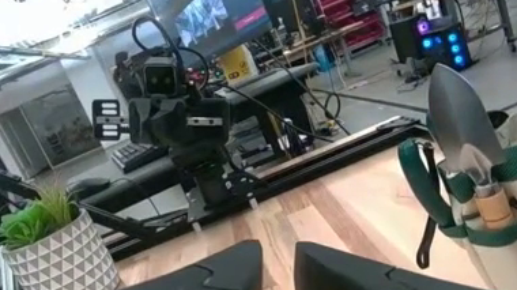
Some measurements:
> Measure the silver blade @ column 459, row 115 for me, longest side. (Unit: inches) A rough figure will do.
3
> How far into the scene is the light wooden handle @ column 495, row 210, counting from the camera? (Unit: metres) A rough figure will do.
0.27
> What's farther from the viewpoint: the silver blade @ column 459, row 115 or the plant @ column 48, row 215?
plant
